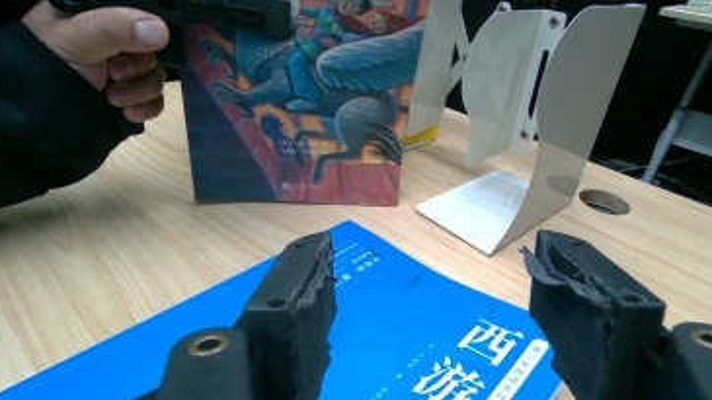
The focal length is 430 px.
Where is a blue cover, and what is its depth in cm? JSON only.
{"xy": [441, 383], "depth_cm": 18.6}
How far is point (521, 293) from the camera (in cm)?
29.6
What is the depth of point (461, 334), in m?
0.211
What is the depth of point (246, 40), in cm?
29.1
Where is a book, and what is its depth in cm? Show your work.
Pixel: (297, 100)
Opposite edges: (183, 97), (407, 102)
Size in pixels = √((407 − 183)² + (102 − 97)²) = 224 px
True size ≈ 16.5 cm
Distance = focal length × true size ÷ size in pixels = 430 × 16.5 ÷ 224 = 31.7 cm
